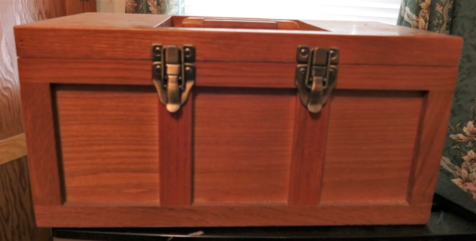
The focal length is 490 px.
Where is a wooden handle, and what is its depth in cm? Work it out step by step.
Location: (240, 23)
Endpoints: (182, 23), (298, 25)
Size in pixels = √((298 − 182)² + (25 − 23)²) = 116 px
Real size ≈ 15.5 cm
Depth = focal length × real size / size in pixels = 490 × 15.5 / 116 = 65.5 cm
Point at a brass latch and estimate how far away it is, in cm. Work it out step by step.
Location: (173, 74)
Endpoints: (172, 45), (174, 111)
Size in pixels = √((174 − 172)² + (111 − 45)²) = 66 px
Real size ≈ 6.5 cm
Depth = focal length × real size / size in pixels = 490 × 6.5 / 66 = 48.3 cm
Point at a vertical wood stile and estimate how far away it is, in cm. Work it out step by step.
Location: (41, 144)
Endpoints: (20, 70), (48, 205)
Size in pixels = √((48 − 20)² + (205 − 70)²) = 138 px
Real size ≈ 14.0 cm
Depth = focal length × real size / size in pixels = 490 × 14.0 / 138 = 49.7 cm
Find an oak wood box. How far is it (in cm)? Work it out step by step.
Location: (231, 120)
Endpoints: (25, 117), (444, 123)
Size in pixels = √((444 − 25)² + (123 − 117)²) = 419 px
Real size ≈ 43.6 cm
Depth = focal length × real size / size in pixels = 490 × 43.6 / 419 = 51.0 cm
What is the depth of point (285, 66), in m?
0.487
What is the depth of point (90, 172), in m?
0.513
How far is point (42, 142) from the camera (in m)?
0.493
